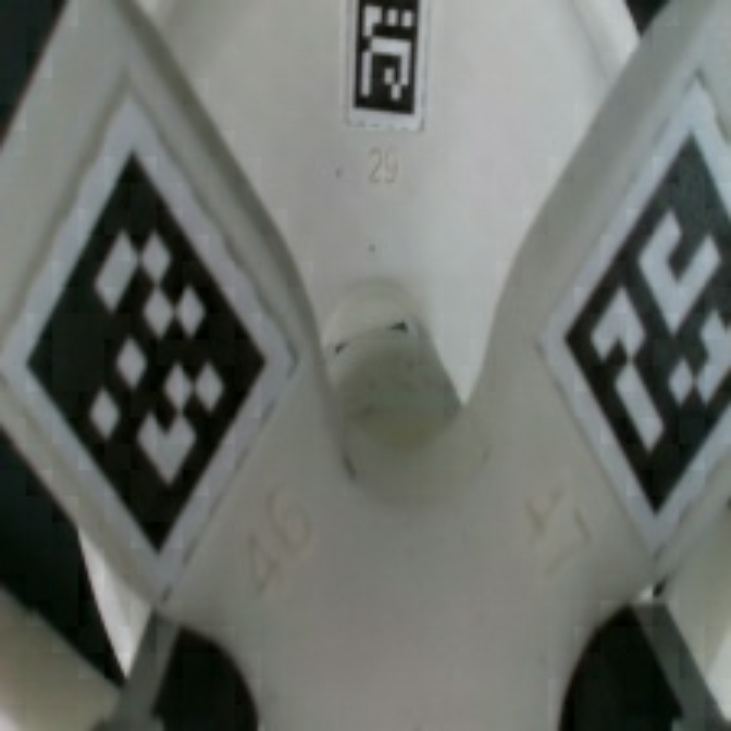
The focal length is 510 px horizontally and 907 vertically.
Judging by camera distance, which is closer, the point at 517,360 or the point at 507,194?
the point at 517,360

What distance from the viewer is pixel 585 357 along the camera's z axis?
0.060 meters

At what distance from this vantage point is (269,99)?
0.532 feet

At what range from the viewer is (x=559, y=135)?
168 millimetres

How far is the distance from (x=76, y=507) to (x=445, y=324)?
0.129 meters

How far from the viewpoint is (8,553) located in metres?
0.186

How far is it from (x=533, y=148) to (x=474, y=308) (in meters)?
0.035

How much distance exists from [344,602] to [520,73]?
130 millimetres

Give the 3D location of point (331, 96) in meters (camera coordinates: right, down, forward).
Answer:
(-0.013, -0.048, 0.166)

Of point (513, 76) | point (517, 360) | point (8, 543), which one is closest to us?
point (517, 360)

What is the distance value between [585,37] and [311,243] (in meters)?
0.094

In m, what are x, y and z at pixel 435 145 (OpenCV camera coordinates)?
(0.021, -0.039, 0.168)

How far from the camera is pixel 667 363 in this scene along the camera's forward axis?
6.1cm

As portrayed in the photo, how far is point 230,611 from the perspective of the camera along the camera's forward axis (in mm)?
67

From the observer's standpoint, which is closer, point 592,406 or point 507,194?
point 592,406

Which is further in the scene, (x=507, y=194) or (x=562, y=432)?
(x=507, y=194)

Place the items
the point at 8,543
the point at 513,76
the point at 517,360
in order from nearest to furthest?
1. the point at 517,360
2. the point at 513,76
3. the point at 8,543

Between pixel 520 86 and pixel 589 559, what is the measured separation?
119mm

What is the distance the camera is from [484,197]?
17.0cm

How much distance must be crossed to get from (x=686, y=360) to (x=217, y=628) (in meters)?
0.061

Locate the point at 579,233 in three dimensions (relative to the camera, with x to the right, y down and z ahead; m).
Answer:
(0.023, -0.008, 0.058)

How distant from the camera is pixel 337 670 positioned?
7.1 cm

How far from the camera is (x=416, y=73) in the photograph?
0.165 m
